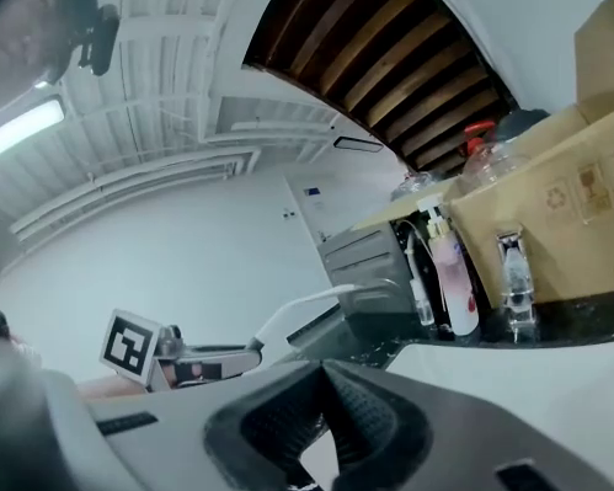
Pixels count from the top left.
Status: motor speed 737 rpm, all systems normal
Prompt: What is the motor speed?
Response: The motor speed is 737 rpm.

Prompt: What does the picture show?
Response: A gripper points into a white-walled room with a cardboard box, a pump bottle of pink liquid and a dark wooden structure overhead.

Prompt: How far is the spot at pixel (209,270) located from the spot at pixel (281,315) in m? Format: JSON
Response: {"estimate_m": 1.98}

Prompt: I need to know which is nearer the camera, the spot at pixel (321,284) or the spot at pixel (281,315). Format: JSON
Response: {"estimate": "spot at pixel (281,315)"}

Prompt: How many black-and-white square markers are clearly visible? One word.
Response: One

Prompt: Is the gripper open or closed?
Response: Nearly closed, tips together

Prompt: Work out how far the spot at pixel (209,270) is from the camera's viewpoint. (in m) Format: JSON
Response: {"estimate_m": 1.94}

